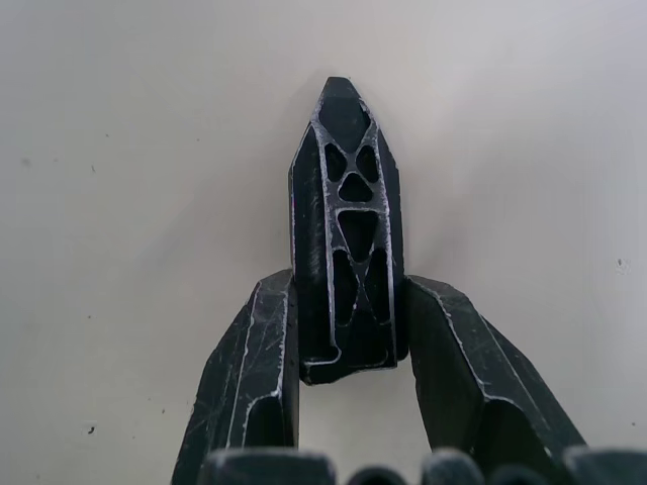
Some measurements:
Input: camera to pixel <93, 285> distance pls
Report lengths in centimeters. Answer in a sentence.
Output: The z-distance from the camera to pixel <93, 285> is 11.0 cm.
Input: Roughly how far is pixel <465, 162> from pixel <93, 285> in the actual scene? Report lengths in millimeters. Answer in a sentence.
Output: Between pixel <465, 162> and pixel <93, 285>, the distance is 109 mm.
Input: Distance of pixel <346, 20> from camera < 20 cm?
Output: Yes
